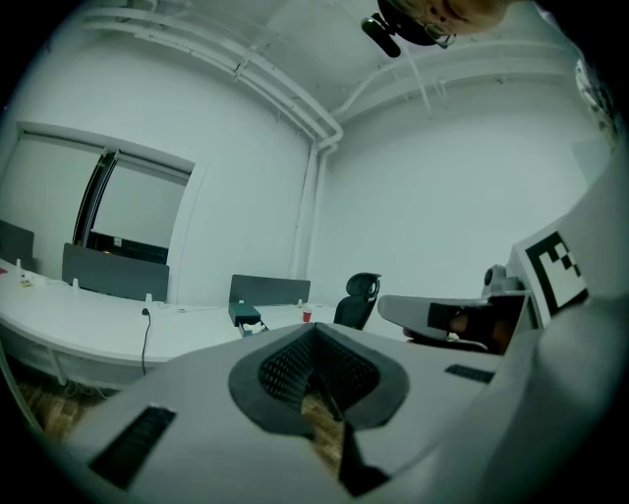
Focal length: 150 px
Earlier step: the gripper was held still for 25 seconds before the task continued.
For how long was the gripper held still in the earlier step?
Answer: The gripper was held still for 25 seconds.
depth of the spot at pixel column 254, row 153
[centimetres] Roughly is fine. Reply in plain English.
Answer: From the lens, the spot at pixel column 254, row 153 is about 121 centimeters away.
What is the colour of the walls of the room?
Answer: The walls of the room are white.
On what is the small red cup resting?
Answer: The small red cup is resting on the long desk.
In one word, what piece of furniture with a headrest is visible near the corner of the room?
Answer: Chair
distance from camera to the spot at pixel column 260, row 295? [centimetres] Roughly is fine. Reply in plain English.
Answer: The distance between the lens and the spot at pixel column 260, row 295 is 117 centimeters.
how much further back is the spot at pixel column 345, row 185 compared to the spot located at column 246, row 314
[centimetres] Roughly is fine. Reply in plain English.
Answer: Taking the spot located at column 246, row 314 as the reference, the spot at pixel column 345, row 185 is farther away by 87 centimeters.
Estimate the distance between the camera and the spot at pixel column 418, row 325. [centimetres] Roughly is fine. Reply in plain English.
Answer: The spot at pixel column 418, row 325 has a depth from the camera of 10 centimeters.
